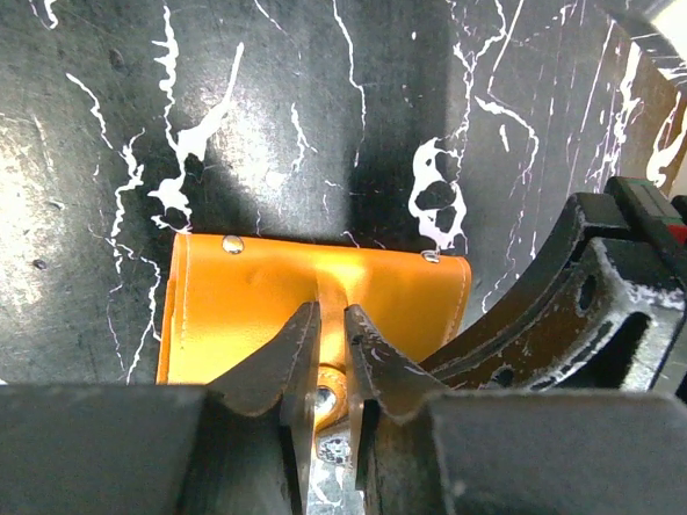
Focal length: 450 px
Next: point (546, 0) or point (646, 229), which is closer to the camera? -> point (646, 229)
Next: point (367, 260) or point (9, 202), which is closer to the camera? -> point (9, 202)
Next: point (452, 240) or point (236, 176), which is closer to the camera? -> point (236, 176)
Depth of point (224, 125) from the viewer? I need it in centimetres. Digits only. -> 12.9
